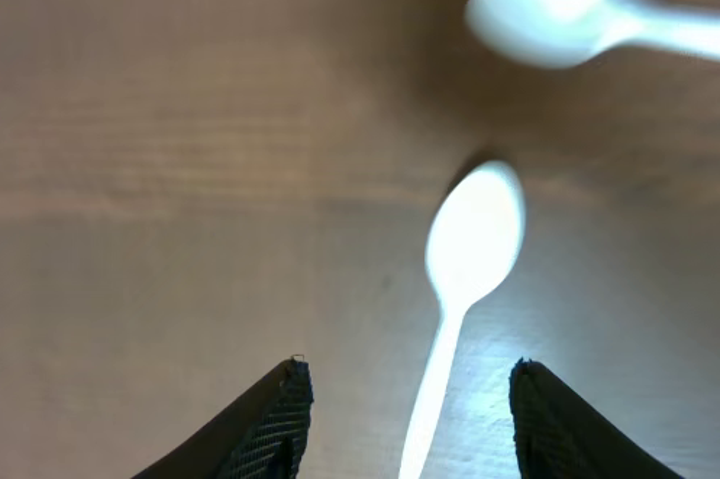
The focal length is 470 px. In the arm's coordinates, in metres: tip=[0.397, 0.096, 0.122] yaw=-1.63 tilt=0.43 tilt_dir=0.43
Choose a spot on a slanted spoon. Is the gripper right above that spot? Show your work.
Slanted spoon: pixel (467, 269)
Going straight down, the gripper lands at: (461, 269)
Error right in the picture: about 0.002 m
Error up in the picture: about 0.000 m
Picture right, in the arm's axes = (cos(yaw), sin(yaw)) = (cos(-1.63), sin(-1.63)) = (-0.059, -0.998)
Picture up, in the arm's axes = (-sin(yaw), cos(yaw)) = (0.998, -0.059)
Move = error right * picture right + error up * picture up = 0.002 * (-0.059, -0.998) + 0.000 * (0.998, -0.059) = (0.000, -0.002) m
Target = tip + move = (0.397, 0.096) + (0.000, -0.002) = (0.397, 0.094) m
Distance to move = sqrt(0.000^2 + (-0.002)^2) = 0.002 m
Lined up (within 0.02 m)? 0.002 < 0.02, so yes
